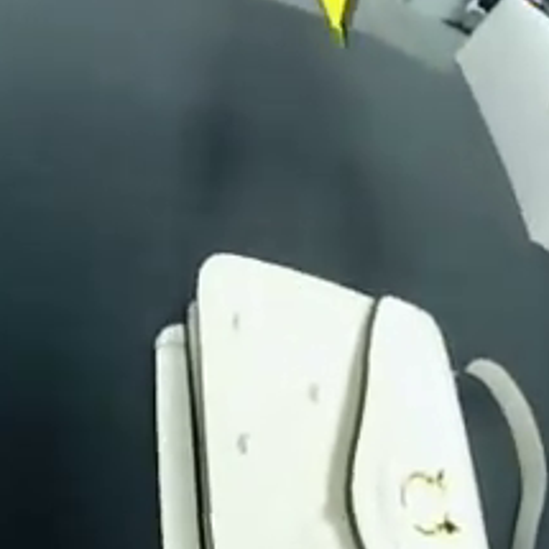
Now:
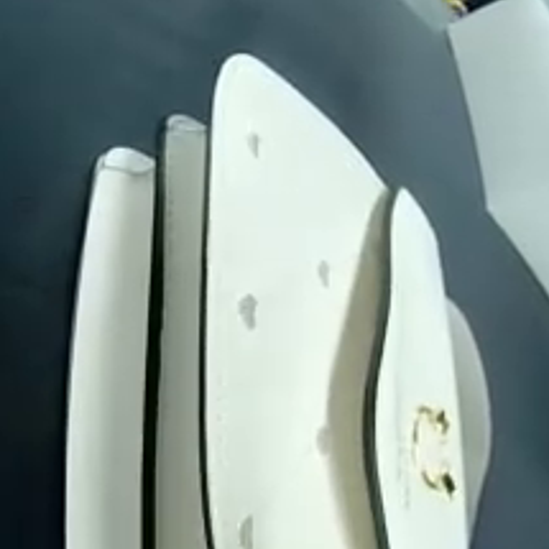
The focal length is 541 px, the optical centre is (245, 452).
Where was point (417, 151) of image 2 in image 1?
[435, 208]
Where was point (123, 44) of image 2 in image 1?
[153, 227]
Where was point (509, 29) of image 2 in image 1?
[503, 42]
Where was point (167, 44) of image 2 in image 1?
[188, 212]
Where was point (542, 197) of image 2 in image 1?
out of view
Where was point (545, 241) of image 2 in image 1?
out of view
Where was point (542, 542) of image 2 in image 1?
out of view
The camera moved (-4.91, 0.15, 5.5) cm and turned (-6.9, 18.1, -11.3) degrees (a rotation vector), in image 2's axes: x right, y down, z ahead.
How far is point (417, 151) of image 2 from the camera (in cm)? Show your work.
In image 1: (435, 208)
Lens distortion: too large to triangulate
Depth ≈ 33.0 cm
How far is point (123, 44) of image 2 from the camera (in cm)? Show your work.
In image 1: (153, 227)
Lens distortion: too large to triangulate
Depth ≈ 16.8 cm
